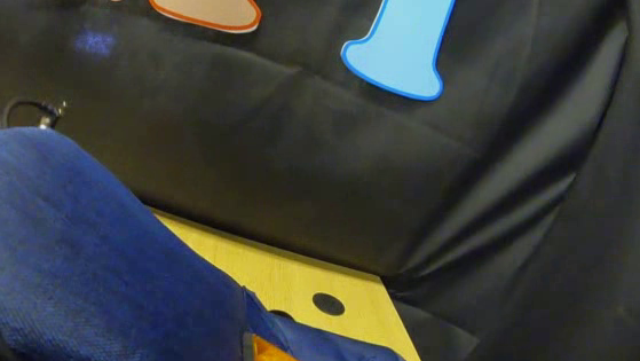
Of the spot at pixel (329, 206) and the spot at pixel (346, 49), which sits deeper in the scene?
the spot at pixel (329, 206)
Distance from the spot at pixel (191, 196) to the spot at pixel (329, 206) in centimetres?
roughly 20.1 centimetres
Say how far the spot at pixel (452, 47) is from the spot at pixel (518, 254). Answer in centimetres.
roughly 45.8 centimetres
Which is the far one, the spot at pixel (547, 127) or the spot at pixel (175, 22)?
the spot at pixel (547, 127)
